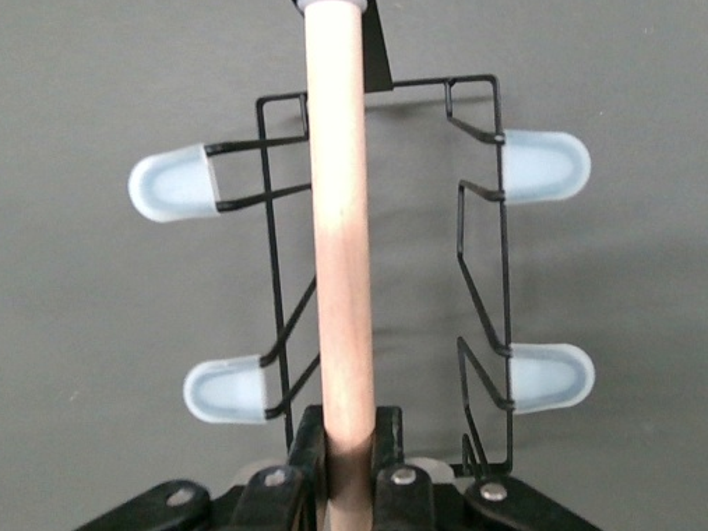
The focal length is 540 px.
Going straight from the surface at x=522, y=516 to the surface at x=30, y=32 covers 15.5 inches.
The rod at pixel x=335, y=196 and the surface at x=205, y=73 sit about 9.9 inches from each other.
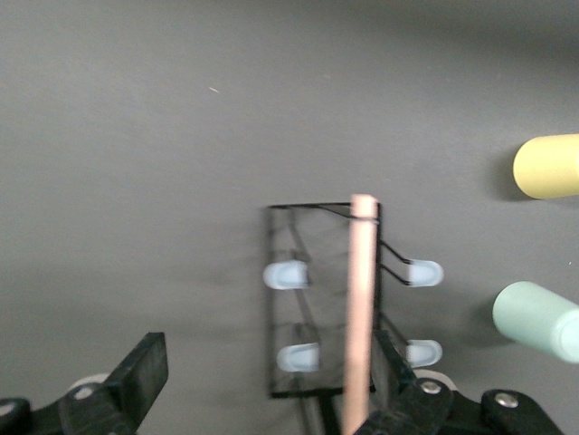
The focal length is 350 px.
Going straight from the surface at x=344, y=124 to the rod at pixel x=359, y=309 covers 9.8 inches.
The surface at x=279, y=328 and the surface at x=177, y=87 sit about 11.9 inches from each other.
